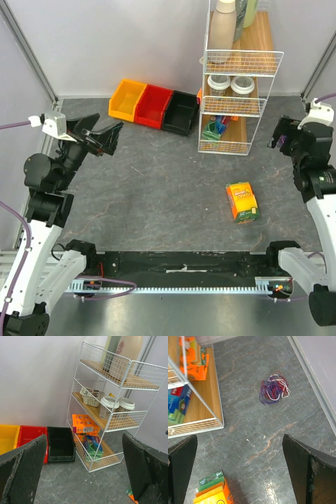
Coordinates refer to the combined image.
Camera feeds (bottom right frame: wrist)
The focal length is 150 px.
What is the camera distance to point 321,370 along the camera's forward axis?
0.458 metres

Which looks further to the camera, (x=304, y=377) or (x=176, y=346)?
(x=304, y=377)

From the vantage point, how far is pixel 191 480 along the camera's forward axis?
1.290 ft

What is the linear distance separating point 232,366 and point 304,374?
0.763ft

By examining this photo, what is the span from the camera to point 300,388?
18.55 inches

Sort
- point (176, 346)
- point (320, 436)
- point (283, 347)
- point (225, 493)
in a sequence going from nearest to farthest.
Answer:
point (176, 346)
point (225, 493)
point (320, 436)
point (283, 347)

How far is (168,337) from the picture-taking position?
8.76 inches

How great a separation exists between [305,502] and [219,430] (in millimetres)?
359

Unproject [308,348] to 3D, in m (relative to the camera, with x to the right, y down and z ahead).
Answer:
(0.179, -0.228, 0.494)

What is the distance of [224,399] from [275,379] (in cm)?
17.2

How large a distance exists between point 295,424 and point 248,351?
0.293 meters

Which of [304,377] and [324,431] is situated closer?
[324,431]

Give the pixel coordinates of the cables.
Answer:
(274, 389)

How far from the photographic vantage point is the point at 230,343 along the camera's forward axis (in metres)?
0.536

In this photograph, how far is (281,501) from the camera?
0.375 meters

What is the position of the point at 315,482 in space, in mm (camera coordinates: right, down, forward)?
(36, 36, 88)

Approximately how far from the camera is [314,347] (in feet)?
1.516

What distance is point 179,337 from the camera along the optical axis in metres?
0.233
